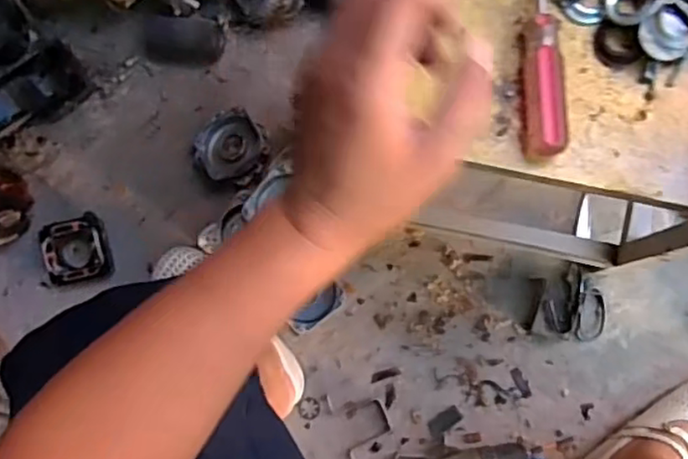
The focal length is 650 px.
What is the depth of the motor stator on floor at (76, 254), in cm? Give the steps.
Edge pixels: (67, 219), (83, 284)
Physical span ~ 8.9 cm
Span in pixels = sqrt((83 - 67)**2 + (284 - 219)**2) = 67 px
Distance = focal length * physical span / span in pixels = 650 * 8.9 / 67 = 86.3 cm
